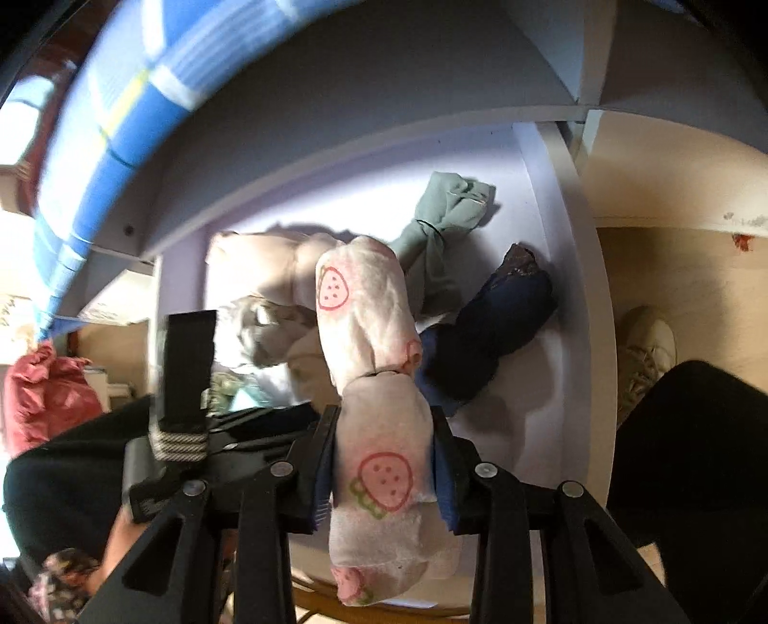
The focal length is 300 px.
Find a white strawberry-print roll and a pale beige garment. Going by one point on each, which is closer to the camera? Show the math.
White strawberry-print roll: pixel (370, 307), depth ~ 12.1 cm
Pale beige garment: pixel (259, 269), depth ~ 22.6 cm
Depths: 12.1 < 22.6
Closer to the camera: white strawberry-print roll
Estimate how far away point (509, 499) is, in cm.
6.4
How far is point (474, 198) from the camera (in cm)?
19.6
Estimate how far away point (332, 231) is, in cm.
26.4
